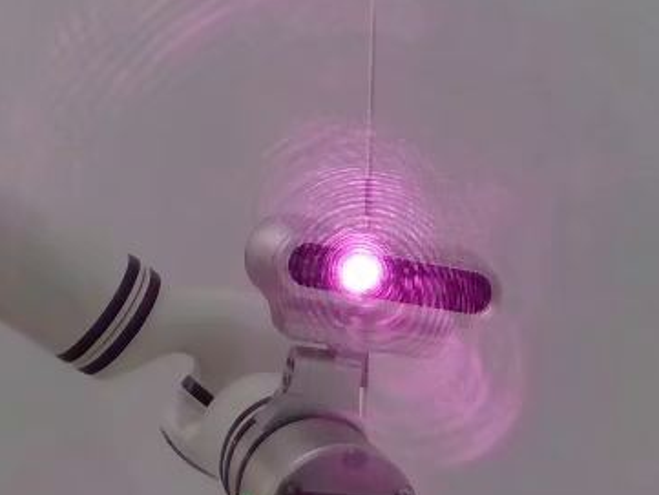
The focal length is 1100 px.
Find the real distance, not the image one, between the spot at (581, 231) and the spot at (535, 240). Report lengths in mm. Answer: 35
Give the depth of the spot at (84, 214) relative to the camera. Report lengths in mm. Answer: 758
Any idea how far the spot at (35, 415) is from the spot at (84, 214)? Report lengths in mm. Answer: 142
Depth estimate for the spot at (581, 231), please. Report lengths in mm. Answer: 792
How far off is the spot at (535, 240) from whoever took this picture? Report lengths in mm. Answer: 790
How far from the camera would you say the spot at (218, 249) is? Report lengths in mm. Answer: 771
